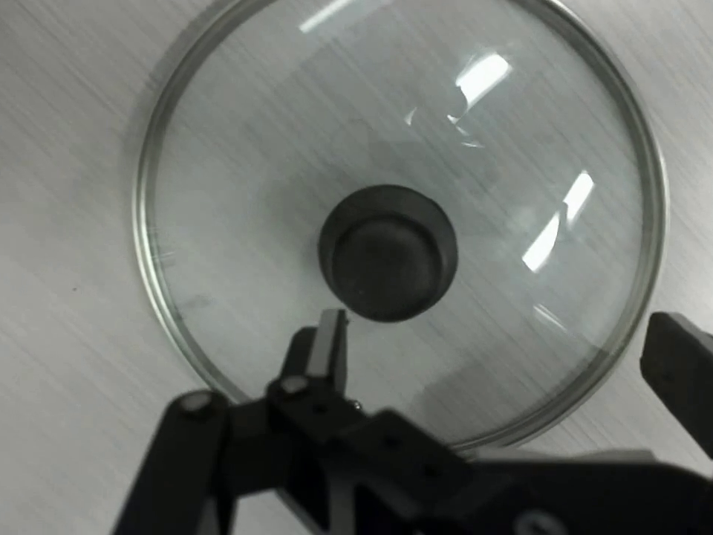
The distance from the camera to the spot at pixel (260, 192) comes out to 26.7 centimeters.
The distance from the camera to the knob seen at (388, 255) is 21.8 centimeters.
The camera is separated from the spot at pixel (210, 293) by 28.7 centimeters.
